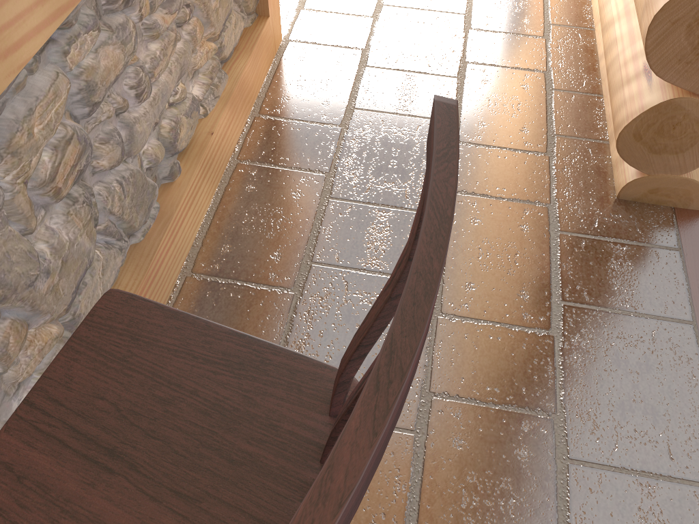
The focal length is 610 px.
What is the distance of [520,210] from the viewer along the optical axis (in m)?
2.18

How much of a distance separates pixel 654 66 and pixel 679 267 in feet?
2.21

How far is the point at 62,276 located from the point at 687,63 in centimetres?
179

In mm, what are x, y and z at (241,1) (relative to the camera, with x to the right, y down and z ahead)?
(-411, -992, 2301)

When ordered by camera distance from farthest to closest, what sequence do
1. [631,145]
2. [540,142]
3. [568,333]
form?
1. [540,142]
2. [631,145]
3. [568,333]

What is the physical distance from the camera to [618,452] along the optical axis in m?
1.64

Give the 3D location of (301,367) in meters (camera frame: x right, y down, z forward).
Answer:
(-0.07, 0.14, 0.83)

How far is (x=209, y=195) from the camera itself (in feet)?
7.03

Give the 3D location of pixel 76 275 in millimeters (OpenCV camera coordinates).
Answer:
(-643, 33, 1423)

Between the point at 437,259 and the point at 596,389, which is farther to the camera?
the point at 596,389

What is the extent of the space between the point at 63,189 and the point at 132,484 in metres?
0.82

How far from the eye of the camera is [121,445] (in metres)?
0.76

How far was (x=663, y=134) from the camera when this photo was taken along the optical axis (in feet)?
6.47

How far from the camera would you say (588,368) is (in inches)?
70.6

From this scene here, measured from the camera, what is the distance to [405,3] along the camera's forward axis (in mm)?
3011

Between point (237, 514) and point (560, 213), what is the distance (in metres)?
1.77

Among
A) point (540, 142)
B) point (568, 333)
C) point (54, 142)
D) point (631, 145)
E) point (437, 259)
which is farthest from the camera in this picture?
point (540, 142)

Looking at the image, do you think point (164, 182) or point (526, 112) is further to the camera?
point (526, 112)

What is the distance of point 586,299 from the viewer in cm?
195

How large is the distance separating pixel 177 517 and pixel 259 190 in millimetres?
1607

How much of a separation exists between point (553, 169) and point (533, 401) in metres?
0.98

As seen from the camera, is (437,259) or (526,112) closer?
(437,259)

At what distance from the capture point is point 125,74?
1.60m
